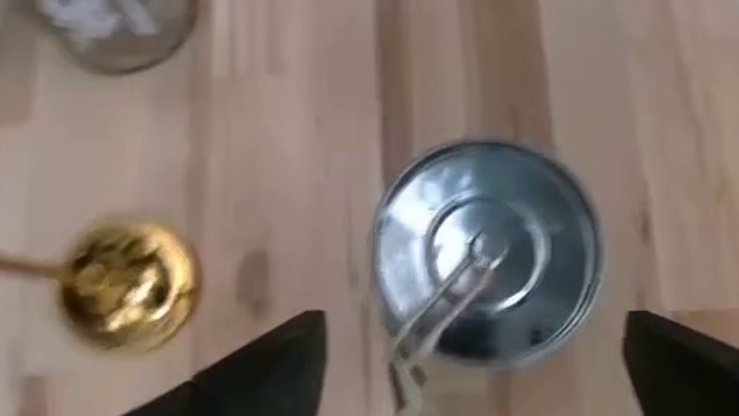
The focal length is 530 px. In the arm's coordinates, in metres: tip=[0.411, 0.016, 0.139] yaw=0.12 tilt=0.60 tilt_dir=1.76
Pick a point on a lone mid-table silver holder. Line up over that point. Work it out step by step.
Lone mid-table silver holder: at (486, 255)
Where the gripper would land: (480, 345)
Gap right in the picture ≈ 0.002 m
Gap up in the picture ≈ 0.028 m
Picture right, in the arm's axes = (cos(yaw), sin(yaw)) = (cos(0.12), sin(0.12)) = (0.993, 0.120)
Picture up, in the arm's axes = (-sin(yaw), cos(yaw)) = (-0.120, 0.993)
Move = gap right · picture right + gap up · picture up = 0.002 · (0.993, 0.120) + 0.028 · (-0.120, 0.993) = (-0.001, 0.028) m
Target = tip + move = (0.411, 0.016) + (-0.001, 0.028) = (0.410, 0.044) m
Length of the move = √((-0.001)² + 0.028²) = 0.028 m
Lined up to begin with (within 0.02 m)? 0.028 ≥ 0.02, so no
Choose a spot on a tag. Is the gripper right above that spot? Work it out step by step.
Tag: at (434, 313)
Where the gripper would land: (480, 345)
Gap right in the picture ≈ -0.015 m
Gap up in the picture ≈ 0.010 m
Picture right, in the arm's axes = (cos(yaw), sin(yaw)) = (cos(0.12), sin(0.12)) = (0.993, 0.120)
Picture up, in the arm's axes = (-sin(yaw), cos(yaw)) = (-0.120, 0.993)
Move = gap right · picture right + gap up · picture up = -0.015 · (0.993, 0.120) + 0.010 · (-0.120, 0.993) = (-0.016, 0.008) m
Target = tip + move = (0.411, 0.016) + (-0.016, 0.008) = (0.395, 0.024) m
Length of the move = √((-0.016)² + 0.008²) = 0.018 m
Lined up (within 0.02 m)? 0.018 < 0.02, so yes
